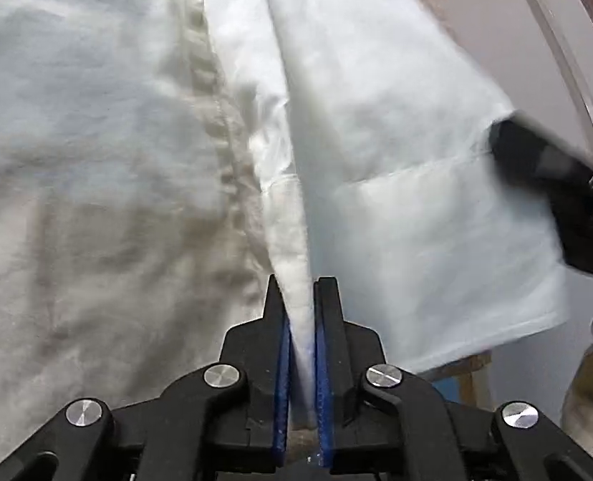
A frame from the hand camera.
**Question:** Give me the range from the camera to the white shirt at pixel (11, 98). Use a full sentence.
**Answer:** The range from the camera to the white shirt at pixel (11, 98) is 10.5 cm.

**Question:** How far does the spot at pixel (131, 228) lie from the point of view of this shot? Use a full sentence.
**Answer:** The photo places the spot at pixel (131, 228) at a depth of 13.0 cm.

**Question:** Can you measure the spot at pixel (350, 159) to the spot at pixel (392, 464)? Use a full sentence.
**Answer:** Taking depth into account, the spot at pixel (350, 159) and the spot at pixel (392, 464) are 9.7 cm apart.

